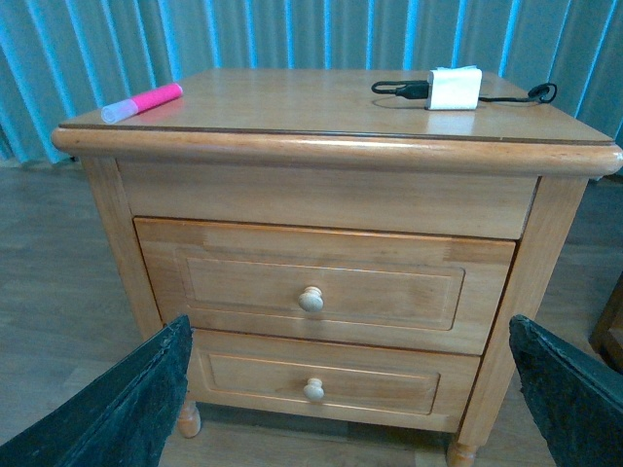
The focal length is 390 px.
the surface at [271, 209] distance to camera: 35.0 cm
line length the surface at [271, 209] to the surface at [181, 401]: 26.4 cm
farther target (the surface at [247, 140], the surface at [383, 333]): the surface at [383, 333]
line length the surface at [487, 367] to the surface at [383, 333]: 12.1 cm
